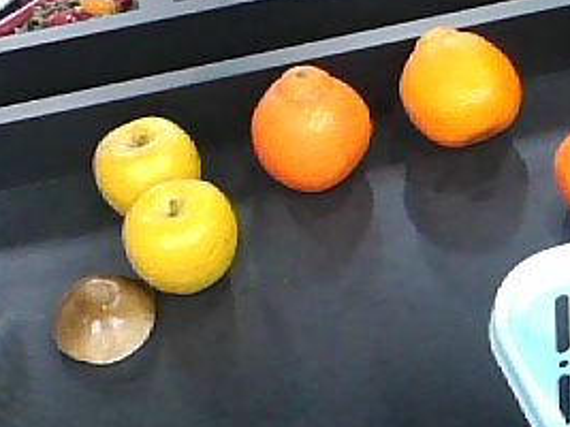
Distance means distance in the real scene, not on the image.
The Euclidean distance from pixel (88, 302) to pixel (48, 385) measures 60 mm.
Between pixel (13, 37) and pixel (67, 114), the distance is 130 mm.
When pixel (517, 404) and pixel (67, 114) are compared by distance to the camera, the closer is pixel (517, 404).
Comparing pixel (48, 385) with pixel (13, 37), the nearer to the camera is pixel (48, 385).
